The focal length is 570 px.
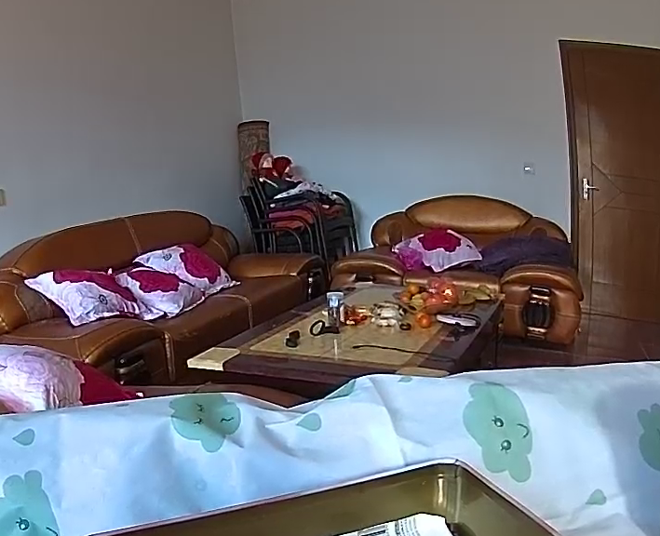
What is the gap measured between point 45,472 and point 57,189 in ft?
10.054

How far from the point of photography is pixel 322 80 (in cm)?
456.7

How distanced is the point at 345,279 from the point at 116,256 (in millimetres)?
1431

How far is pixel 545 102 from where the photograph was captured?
4.051 metres

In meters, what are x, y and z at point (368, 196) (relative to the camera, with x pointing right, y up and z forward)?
(0.308, 0.576, 4.562)

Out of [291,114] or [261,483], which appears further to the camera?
[291,114]

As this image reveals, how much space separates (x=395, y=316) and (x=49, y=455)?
1.849m

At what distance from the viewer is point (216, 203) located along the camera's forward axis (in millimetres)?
4387

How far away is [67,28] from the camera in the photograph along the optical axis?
3046mm

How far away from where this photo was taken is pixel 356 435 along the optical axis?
31.2 cm

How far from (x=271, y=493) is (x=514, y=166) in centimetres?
425.1

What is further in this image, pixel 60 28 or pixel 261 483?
pixel 60 28

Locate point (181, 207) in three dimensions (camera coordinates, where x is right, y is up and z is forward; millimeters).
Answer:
(-1026, 454, 3992)

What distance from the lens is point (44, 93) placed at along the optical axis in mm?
2890

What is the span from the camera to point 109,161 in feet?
11.047

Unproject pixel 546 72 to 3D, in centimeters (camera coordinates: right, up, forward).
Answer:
(165.6, 158.7, 401.0)

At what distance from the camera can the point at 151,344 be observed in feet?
7.261

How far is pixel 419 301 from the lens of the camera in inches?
85.35

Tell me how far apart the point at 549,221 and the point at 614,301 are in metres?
0.776

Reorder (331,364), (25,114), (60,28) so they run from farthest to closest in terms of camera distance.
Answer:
(60,28) > (25,114) > (331,364)

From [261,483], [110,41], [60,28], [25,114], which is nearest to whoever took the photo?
[261,483]

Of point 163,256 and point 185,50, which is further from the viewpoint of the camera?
point 185,50

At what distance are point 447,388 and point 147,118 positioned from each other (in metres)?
3.774
